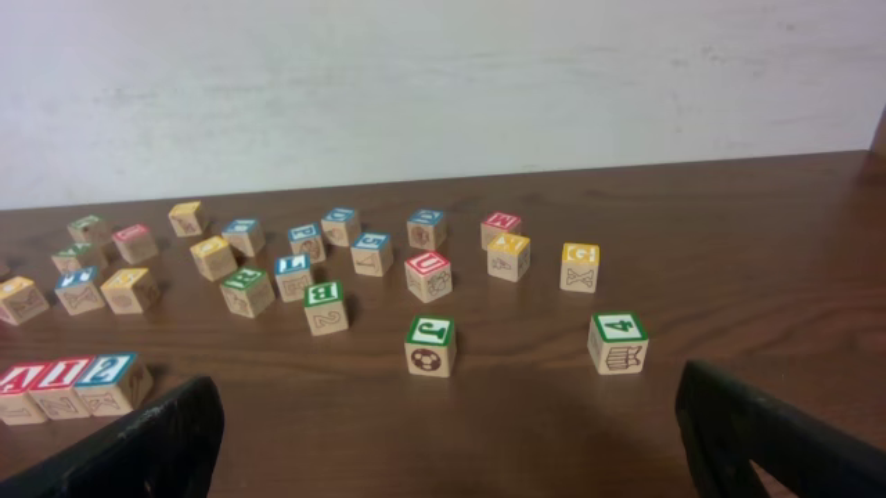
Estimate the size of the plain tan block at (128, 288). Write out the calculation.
Real size ≈ 4.5 cm
Opposite edges: (118, 271), (143, 311)
Size in the image = √((143 − 118)² + (311 − 271)²) = 47 px
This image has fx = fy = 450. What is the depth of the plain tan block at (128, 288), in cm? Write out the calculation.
Depth = focal length × real size / size in the image = 450 × 4.5 / 47 = 43.1 cm
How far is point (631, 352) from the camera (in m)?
0.298
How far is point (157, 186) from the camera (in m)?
0.631
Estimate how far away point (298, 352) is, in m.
0.351
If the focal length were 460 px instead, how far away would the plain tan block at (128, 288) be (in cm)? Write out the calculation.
Depth = focal length × real size / size in the image = 460 × 4.5 / 47 = 44.0 cm
